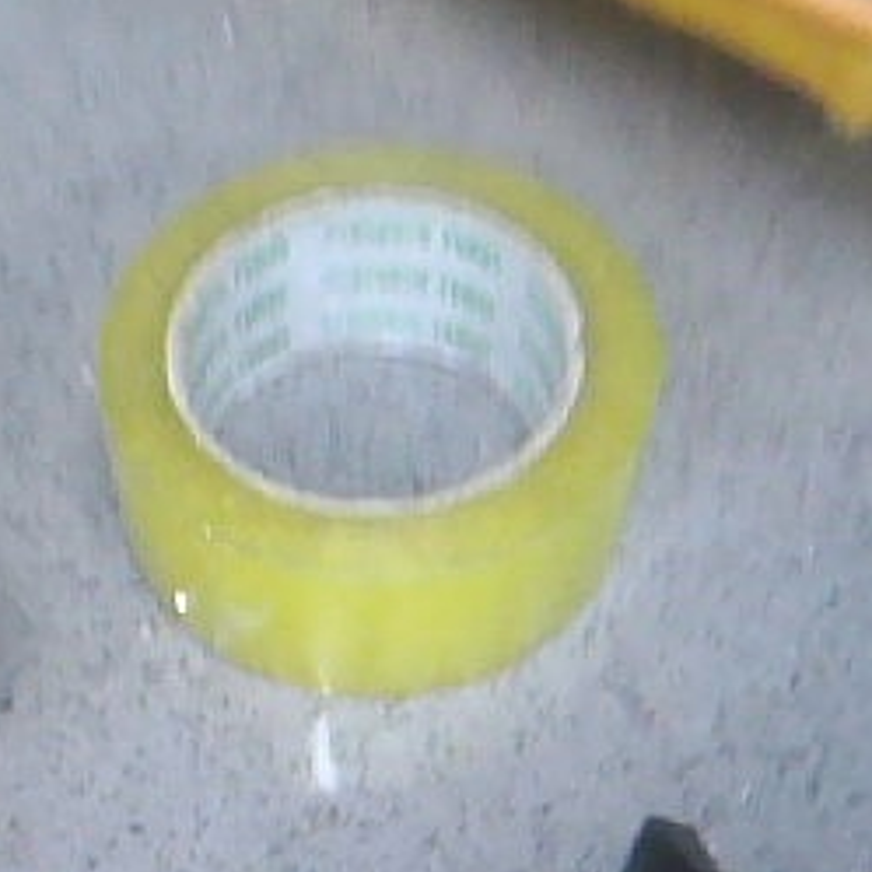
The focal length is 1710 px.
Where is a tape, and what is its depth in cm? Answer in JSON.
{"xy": [358, 250], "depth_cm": 37.0}
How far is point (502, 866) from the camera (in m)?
0.33
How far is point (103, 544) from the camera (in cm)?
37.5
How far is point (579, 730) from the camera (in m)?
0.34
